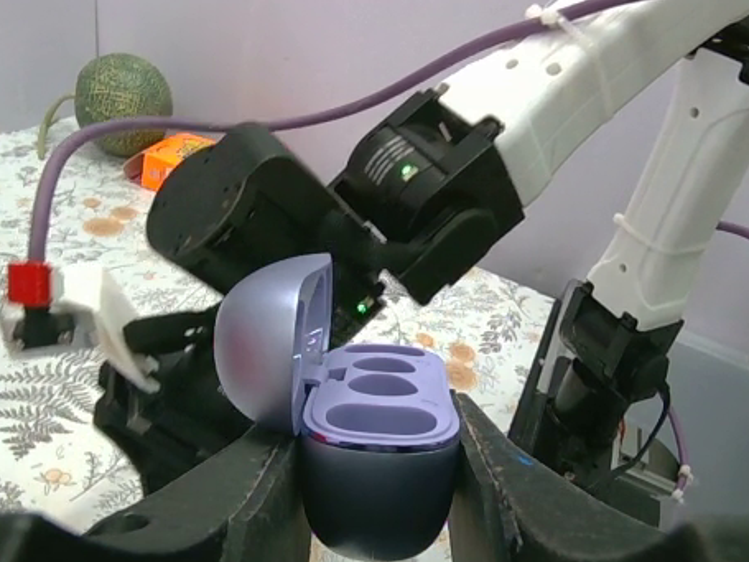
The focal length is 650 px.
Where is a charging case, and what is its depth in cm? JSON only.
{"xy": [372, 414], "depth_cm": 11.1}
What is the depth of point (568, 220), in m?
0.806
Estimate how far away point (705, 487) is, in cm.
58.3
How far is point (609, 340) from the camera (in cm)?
50.6
